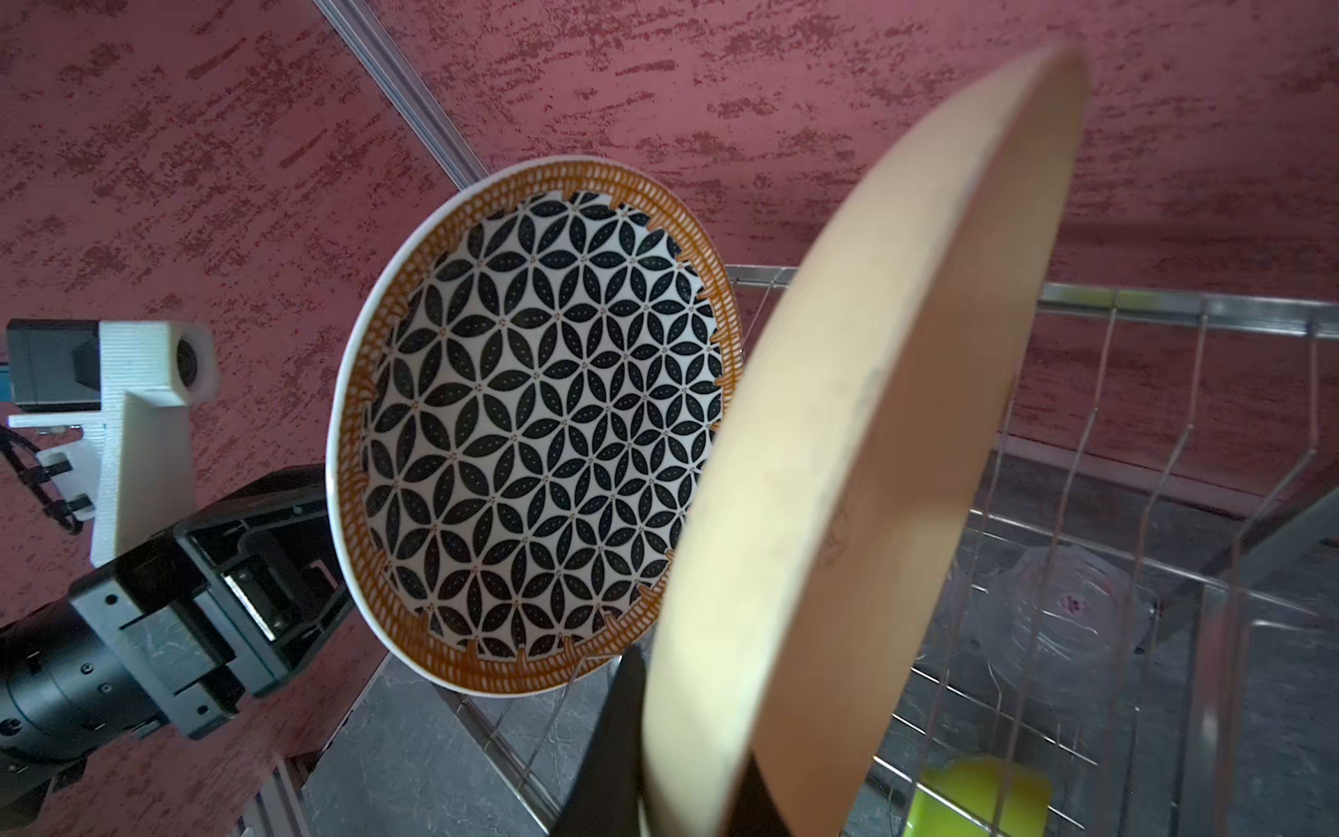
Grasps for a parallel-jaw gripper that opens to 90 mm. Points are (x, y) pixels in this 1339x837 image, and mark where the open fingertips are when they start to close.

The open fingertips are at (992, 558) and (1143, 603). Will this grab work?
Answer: Yes

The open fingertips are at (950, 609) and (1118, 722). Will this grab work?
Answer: No

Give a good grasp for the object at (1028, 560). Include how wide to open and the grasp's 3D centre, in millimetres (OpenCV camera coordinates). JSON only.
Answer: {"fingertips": [[979, 568], [1145, 679]], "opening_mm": 90, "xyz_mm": [249, 125, 298]}

